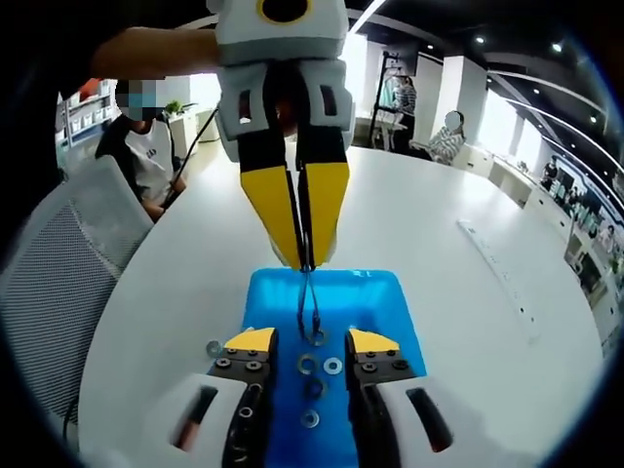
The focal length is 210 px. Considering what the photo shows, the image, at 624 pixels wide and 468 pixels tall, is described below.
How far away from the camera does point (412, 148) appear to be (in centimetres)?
206.8

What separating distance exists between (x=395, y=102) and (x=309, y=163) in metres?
1.960

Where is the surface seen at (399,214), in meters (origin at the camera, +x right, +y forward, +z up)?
(0.156, 0.352, 0.044)

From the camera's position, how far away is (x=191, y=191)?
1.196 feet

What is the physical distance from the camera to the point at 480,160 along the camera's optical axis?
2.278 metres

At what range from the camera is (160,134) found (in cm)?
57.5

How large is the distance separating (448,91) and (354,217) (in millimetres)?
4498

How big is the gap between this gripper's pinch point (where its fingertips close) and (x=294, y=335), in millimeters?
55

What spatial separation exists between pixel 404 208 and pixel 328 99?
0.324 meters

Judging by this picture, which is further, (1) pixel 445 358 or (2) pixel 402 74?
(2) pixel 402 74

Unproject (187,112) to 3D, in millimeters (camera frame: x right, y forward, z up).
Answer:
(-2406, 2842, 2397)

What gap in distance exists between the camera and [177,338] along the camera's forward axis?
0.487ft

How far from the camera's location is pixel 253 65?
90 millimetres

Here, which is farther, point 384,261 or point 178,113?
point 178,113

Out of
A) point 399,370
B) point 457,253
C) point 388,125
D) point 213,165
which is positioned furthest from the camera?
point 388,125

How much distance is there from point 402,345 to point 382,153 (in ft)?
2.273

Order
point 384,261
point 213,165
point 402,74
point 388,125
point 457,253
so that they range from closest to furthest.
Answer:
point 384,261
point 457,253
point 213,165
point 402,74
point 388,125

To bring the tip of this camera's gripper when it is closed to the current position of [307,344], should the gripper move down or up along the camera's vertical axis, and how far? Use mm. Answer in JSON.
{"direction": "down", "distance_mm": 32}

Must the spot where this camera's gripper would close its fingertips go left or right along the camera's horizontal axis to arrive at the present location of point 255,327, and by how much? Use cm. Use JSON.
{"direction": "left", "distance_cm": 4.7}

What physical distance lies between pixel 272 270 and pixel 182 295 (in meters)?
0.119

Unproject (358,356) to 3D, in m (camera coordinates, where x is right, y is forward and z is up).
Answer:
(0.019, 0.078, -0.051)

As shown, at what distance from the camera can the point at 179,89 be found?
270.1cm

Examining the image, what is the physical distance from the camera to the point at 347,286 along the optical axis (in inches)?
6.84

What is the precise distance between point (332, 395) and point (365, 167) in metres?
0.528

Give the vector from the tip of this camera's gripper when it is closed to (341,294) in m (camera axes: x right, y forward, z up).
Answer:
(0.021, 0.054, 0.011)

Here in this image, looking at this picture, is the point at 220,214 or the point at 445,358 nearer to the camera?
the point at 445,358

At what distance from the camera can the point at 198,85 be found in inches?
114.34
